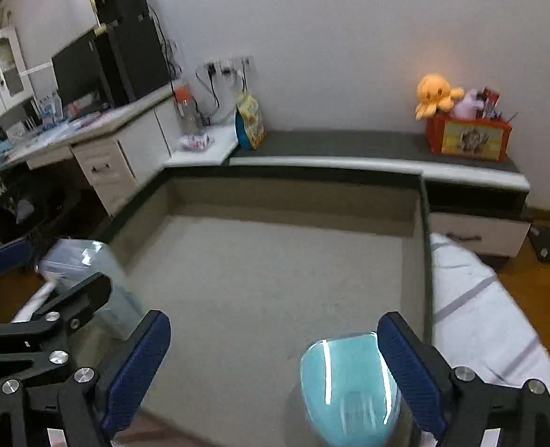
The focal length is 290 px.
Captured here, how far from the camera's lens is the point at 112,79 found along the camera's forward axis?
944 millimetres

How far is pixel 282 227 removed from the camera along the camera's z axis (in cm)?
27.5

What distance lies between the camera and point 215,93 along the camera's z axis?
1.23 meters

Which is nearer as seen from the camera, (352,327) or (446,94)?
(352,327)

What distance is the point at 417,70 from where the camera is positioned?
36.79 inches

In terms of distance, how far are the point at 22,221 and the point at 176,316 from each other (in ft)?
5.65

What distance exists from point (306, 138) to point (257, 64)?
387 mm

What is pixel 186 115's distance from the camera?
4.001ft

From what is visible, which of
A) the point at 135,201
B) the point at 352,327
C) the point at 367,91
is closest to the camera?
the point at 352,327

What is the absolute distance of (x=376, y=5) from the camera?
817 mm

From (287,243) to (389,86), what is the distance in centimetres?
104.8

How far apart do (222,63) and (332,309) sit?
1238mm

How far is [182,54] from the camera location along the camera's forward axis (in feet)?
3.75

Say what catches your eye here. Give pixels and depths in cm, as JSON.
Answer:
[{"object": "low dark-topped bench", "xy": [372, 145], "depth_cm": 104.3}, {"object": "orange toy box", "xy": [469, 138], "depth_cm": 84.2}, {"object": "teal rounded case", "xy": [348, 391], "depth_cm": 11.8}]

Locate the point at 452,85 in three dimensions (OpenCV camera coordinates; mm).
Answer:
(713, -563, 915)

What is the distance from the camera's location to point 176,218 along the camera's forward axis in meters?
0.32

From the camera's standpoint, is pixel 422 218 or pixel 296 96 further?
pixel 296 96

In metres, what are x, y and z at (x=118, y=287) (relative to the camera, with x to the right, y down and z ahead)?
(-0.108, 0.043, 0.177)
